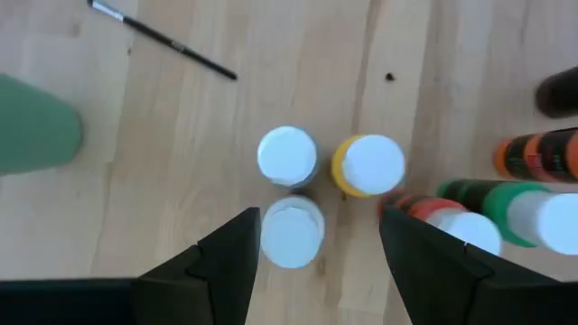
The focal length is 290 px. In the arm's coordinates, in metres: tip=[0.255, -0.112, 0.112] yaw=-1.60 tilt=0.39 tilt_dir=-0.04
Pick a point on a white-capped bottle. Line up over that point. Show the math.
White-capped bottle: pixel (292, 232)
Going straight down, the gripper lands at: (314, 209)
Offset right in the image: about -0.010 m
Offset up in the image: about -0.009 m
Image right, in the arm's axes = (cos(yaw), sin(yaw)) = (cos(-1.60), sin(-1.60)) = (-0.029, -1.000)
Image up, in the arm's axes = (-sin(yaw), cos(yaw)) = (1.000, -0.029)
Move = offset right * image right + offset up * image up = -0.010 * (-0.029, -1.000) + (-0.009) * (1.000, -0.029) = (-0.009, 0.010) m
Goal = tip + move = (0.255, -0.112) + (-0.009, 0.010) = (0.246, -0.102) m
Length of the move = sqrt((-0.009)^2 + 0.010^2) = 0.013 m
Already lined up (within 0.02 m)? 0.013 < 0.02, so yes
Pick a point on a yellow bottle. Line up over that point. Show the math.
Yellow bottle: pixel (368, 166)
Going straight down, the gripper lands at: (314, 209)
Offset right in the image: about 0.023 m
Offset up in the image: about 0.020 m
Image right, in the arm's axes = (cos(yaw), sin(yaw)) = (cos(-1.60), sin(-1.60)) = (-0.029, -1.000)
Image up, in the arm's axes = (-sin(yaw), cos(yaw)) = (1.000, -0.029)
Move = offset right * image right + offset up * image up = 0.023 * (-0.029, -1.000) + 0.020 * (1.000, -0.029) = (0.019, -0.024) m
Goal = tip + move = (0.255, -0.112) + (0.019, -0.024) = (0.274, -0.136) m
Length of the move = sqrt(0.019^2 + (-0.024)^2) = 0.031 m
Already lined up (within 0.02 m)? 0.031 >= 0.02, so no
